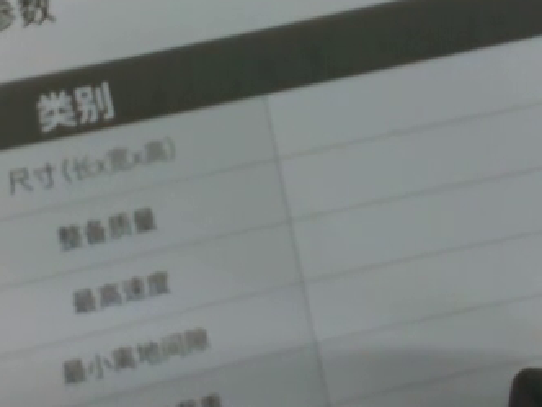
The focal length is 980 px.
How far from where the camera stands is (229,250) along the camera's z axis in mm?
131

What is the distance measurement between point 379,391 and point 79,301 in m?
0.042

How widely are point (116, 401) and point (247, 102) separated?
0.043 meters

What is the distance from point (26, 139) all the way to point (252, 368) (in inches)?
1.67

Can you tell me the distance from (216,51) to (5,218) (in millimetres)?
35

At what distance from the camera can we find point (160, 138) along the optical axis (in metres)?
0.129

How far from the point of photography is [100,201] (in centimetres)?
12.8

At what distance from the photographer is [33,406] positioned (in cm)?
12.7

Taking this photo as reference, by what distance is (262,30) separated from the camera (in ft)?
0.427

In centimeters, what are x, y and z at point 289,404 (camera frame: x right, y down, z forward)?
(0.2, 2.7, 13.2)

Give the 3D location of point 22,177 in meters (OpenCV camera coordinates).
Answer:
(-0.032, -0.003, 0.126)

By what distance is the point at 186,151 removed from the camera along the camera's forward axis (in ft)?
0.424

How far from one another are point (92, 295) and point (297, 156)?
0.108ft

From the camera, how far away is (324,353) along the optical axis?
0.133 meters

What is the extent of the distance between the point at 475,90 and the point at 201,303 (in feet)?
0.152

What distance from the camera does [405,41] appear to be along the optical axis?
0.133 meters

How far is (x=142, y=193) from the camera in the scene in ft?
0.422

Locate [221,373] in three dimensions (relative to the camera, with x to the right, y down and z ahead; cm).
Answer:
(-0.7, 2.3, 13.1)
